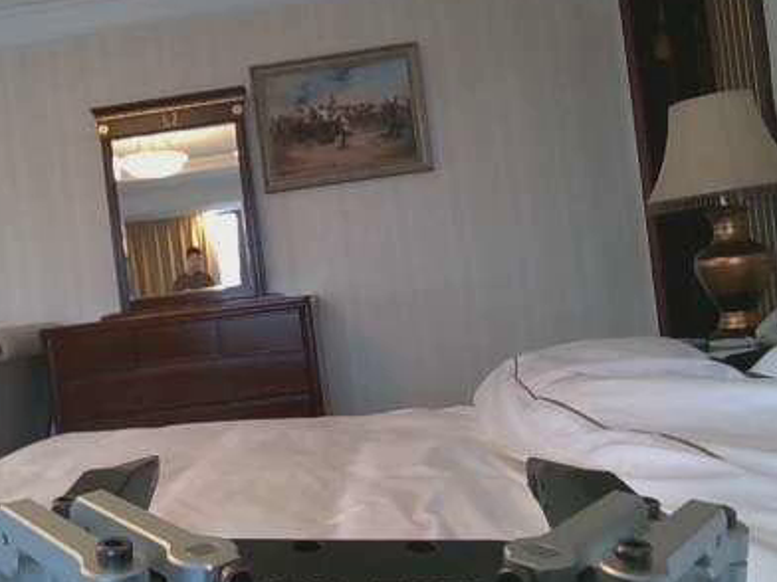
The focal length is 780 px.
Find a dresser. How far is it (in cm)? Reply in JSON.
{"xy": [234, 359], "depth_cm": 309.4}
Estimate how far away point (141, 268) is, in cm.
353.6
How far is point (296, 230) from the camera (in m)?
3.495
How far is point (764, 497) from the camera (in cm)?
58.3
